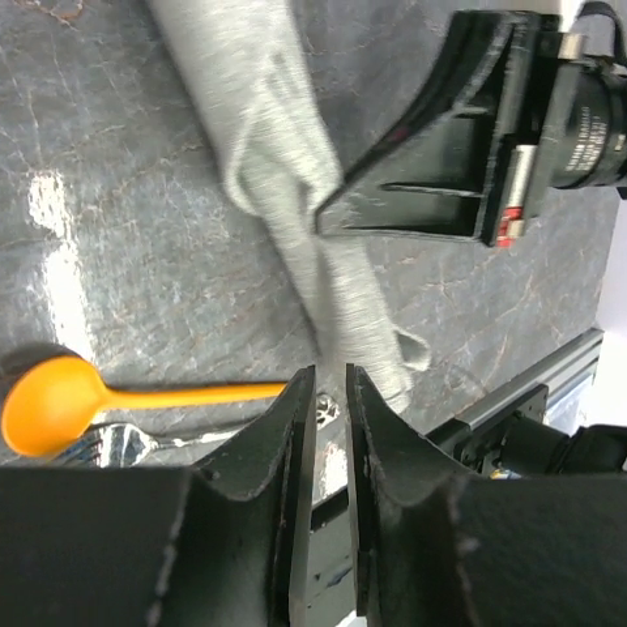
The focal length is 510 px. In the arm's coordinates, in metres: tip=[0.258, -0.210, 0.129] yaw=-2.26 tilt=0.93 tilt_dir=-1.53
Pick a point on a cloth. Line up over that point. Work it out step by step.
Cloth: at (237, 48)
Going straight down, the gripper lands at: (143, 298)
Gap right in the picture ≈ 0.032 m
Gap up in the picture ≈ 0.101 m
Picture right, in the arm's axes = (cos(yaw), sin(yaw)) = (cos(-2.26), sin(-2.26)) = (-0.636, -0.772)
Picture up, in the arm's axes = (-sin(yaw), cos(yaw)) = (0.772, -0.636)
Move = gap right × picture right + gap up × picture up = 0.032 × (-0.636, -0.772) + 0.101 × (0.772, -0.636) = (0.058, -0.089) m
New position = tip + move = (0.258, -0.210) + (0.058, -0.089) = (0.316, -0.299) m
Length of the move = √(0.058² + (-0.089)²) = 0.106 m
Lined up to begin with (within 0.02 m)? 0.106 ≥ 0.02, so no
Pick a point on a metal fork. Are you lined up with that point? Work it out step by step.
Metal fork: at (111, 444)
Going straight down, the gripper lands at: (143, 298)
Gap right in the picture ≈ -0.023 m
Gap up in the picture ≈ -0.066 m
Picture right, in the arm's axes = (cos(yaw), sin(yaw)) = (cos(-2.26), sin(-2.26)) = (-0.636, -0.772)
Picture up, in the arm's axes = (-sin(yaw), cos(yaw)) = (0.772, -0.636)
Move = gap right × picture right + gap up × picture up = -0.023 × (-0.636, -0.772) + (-0.066) × (0.772, -0.636) = (-0.036, 0.060) m
New position = tip + move = (0.258, -0.210) + (-0.036, 0.060) = (0.222, -0.150) m
Length of the move = √((-0.036)² + 0.060²) = 0.070 m
Lined up (within 0.02 m)? 0.070 ≥ 0.02, so no
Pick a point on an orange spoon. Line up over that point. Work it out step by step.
Orange spoon: at (54, 404)
Going straight down, the gripper lands at: (143, 298)
Gap right in the picture ≈ -0.046 m
Gap up in the picture ≈ -0.032 m
Picture right, in the arm's axes = (cos(yaw), sin(yaw)) = (cos(-2.26), sin(-2.26)) = (-0.636, -0.772)
Picture up, in the arm's axes = (-sin(yaw), cos(yaw)) = (0.772, -0.636)
Move = gap right × picture right + gap up × picture up = -0.046 × (-0.636, -0.772) + (-0.032) × (0.772, -0.636) = (0.005, 0.056) m
New position = tip + move = (0.258, -0.210) + (0.005, 0.056) = (0.263, -0.154) m
Length of the move = √(0.005² + 0.056²) = 0.056 m
Lined up to begin with (within 0.02 m)? 0.056 ≥ 0.02, so no
